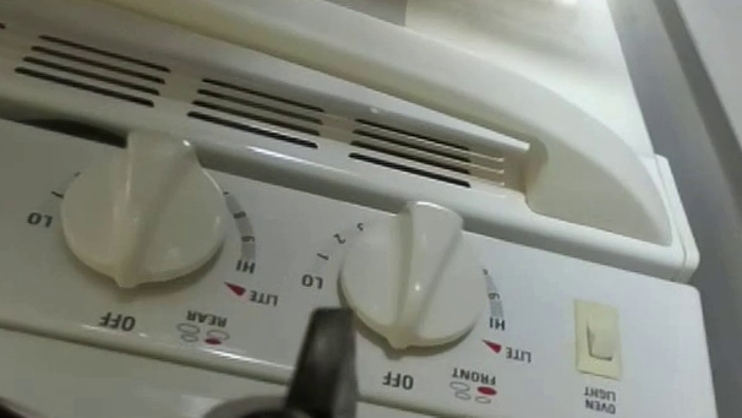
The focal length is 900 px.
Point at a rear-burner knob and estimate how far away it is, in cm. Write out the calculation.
Location: (145, 213)
Edges: (85, 265), (205, 170)
Span in the image = sqrt((205 - 85)**2 + (265 - 170)**2) = 153 px
True span ~ 5.0 cm
Distance = focal length * true span / span in the image = 900 * 5.0 / 153 = 29.4 cm
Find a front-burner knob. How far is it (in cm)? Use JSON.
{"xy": [413, 280], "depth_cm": 29.4}
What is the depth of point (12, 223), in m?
0.278
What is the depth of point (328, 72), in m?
0.353
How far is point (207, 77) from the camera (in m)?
0.348
